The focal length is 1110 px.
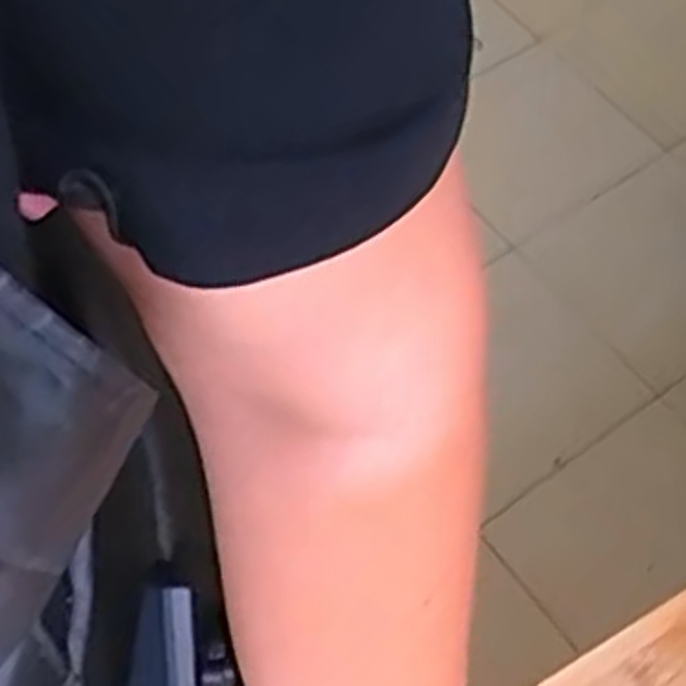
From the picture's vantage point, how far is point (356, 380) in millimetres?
261

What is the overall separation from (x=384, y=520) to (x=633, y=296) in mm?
1248

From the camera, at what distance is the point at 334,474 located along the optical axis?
0.282 meters

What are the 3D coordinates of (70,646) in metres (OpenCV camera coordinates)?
(-0.079, 0.090, 0.341)

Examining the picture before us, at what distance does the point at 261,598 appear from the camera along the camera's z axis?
0.310 m

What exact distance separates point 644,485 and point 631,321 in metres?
0.227

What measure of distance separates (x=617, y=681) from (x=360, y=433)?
22.4 centimetres

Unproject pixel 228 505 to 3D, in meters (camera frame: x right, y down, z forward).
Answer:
(-0.030, 0.044, 0.307)

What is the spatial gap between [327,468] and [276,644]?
0.205 feet

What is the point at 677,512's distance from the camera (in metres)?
1.313

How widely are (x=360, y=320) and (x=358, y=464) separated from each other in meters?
0.048

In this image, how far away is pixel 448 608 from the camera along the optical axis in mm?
314

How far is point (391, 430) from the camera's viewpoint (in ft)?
0.894

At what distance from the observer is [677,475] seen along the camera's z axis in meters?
1.333

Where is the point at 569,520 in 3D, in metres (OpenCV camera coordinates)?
(0.280, 0.219, 1.346)

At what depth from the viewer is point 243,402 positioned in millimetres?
278

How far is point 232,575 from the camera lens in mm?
314
